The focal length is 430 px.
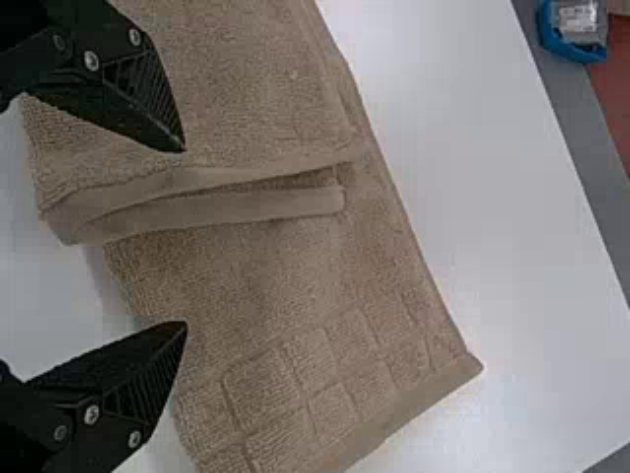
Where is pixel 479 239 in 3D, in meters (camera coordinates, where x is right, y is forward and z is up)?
(0.118, 0.300, -0.002)

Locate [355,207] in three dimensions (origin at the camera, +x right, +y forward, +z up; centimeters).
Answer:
(2.5, 26.0, 1.7)

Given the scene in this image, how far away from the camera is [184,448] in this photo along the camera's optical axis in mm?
207

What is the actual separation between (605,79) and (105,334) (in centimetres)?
225.1

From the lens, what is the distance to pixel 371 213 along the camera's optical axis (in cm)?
26.4

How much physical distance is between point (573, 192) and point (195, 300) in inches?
12.35

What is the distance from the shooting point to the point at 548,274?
31.3cm

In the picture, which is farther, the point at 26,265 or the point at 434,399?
the point at 434,399

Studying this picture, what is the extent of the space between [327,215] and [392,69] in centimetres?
13.7

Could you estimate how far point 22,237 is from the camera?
0.681ft

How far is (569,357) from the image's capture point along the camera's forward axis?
29.9 cm

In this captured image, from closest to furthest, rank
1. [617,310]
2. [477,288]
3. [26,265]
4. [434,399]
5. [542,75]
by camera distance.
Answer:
1. [26,265]
2. [434,399]
3. [477,288]
4. [617,310]
5. [542,75]

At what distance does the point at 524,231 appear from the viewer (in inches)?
12.50

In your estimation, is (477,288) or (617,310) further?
(617,310)

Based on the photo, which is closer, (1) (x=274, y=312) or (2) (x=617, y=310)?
(1) (x=274, y=312)

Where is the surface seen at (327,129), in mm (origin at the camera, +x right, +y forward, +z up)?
(8, 266, 67)

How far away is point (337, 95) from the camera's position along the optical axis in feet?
0.907

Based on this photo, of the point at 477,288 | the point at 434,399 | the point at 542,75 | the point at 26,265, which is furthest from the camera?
the point at 542,75

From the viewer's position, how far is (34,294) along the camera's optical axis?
0.203 meters

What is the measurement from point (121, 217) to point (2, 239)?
52mm

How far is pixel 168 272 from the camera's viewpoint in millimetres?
221

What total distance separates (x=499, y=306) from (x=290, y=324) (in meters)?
0.152

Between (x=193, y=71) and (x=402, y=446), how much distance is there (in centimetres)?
24.4
